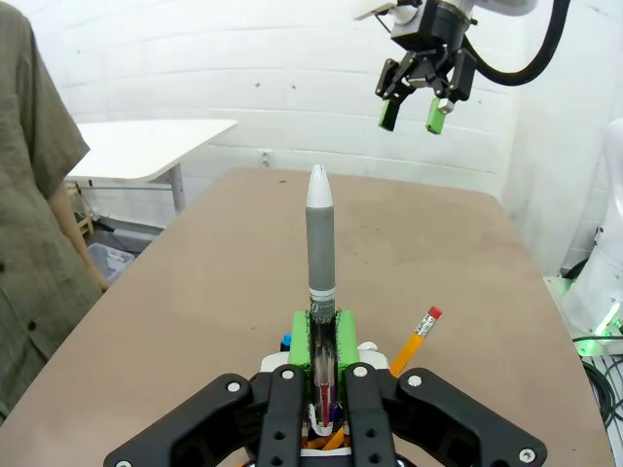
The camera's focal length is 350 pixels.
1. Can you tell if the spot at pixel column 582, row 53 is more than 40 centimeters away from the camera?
yes
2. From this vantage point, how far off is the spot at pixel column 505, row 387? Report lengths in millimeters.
about 291 millimeters
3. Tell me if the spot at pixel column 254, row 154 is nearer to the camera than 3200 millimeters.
yes
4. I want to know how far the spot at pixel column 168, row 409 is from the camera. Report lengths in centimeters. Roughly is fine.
about 27 centimeters
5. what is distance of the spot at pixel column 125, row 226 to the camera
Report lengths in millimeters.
about 2249 millimeters
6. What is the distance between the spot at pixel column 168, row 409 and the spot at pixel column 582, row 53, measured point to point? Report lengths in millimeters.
about 1840 millimeters
